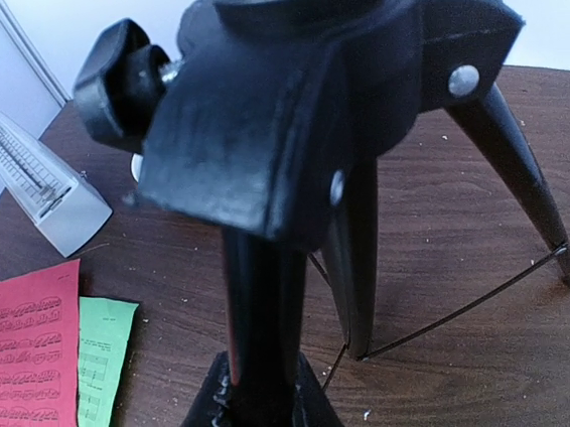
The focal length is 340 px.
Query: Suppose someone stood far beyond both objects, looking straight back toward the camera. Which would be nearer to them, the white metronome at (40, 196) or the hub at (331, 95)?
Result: the white metronome
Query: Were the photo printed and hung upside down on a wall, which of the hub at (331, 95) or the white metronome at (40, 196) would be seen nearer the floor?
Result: the hub
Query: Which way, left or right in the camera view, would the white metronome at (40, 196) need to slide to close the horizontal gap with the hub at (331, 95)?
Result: right
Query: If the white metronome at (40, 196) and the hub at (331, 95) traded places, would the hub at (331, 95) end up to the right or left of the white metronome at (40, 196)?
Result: left
